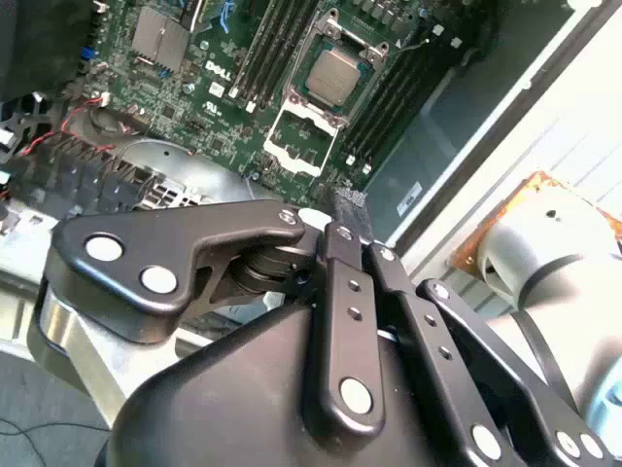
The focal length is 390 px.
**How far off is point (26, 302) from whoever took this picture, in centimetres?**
Roughly 25.2 cm from the viewpoint.

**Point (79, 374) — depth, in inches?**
Close to 2.8 in.

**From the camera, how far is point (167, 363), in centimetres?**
About 6.9 cm.

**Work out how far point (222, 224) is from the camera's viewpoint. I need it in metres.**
The depth is 0.095 m.

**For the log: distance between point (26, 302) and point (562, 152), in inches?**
They're about 15.3 in apart.

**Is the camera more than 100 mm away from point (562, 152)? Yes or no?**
Yes.

